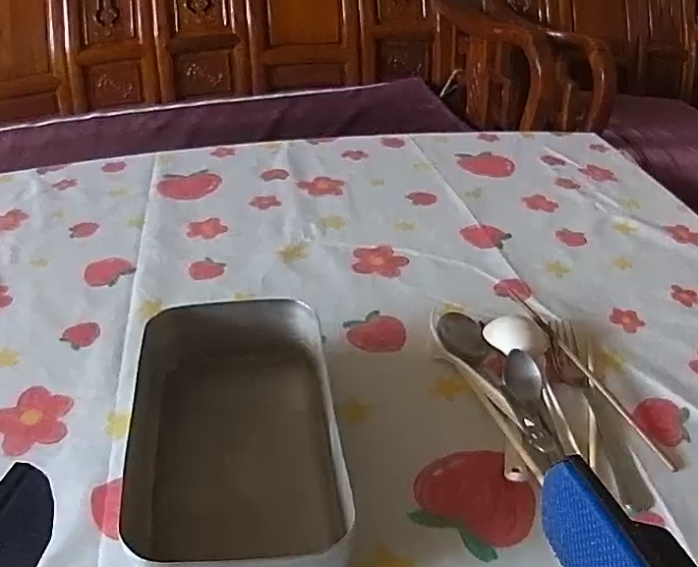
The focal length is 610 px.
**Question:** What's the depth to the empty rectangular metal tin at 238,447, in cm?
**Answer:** roughly 39 centimeters

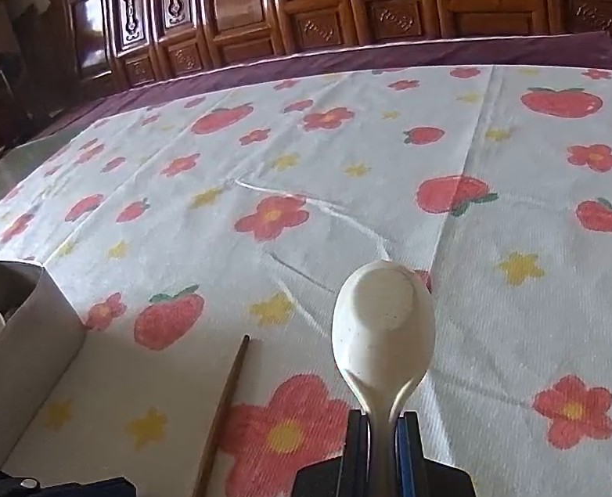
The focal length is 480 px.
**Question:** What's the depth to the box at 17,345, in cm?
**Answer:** roughly 25 centimeters

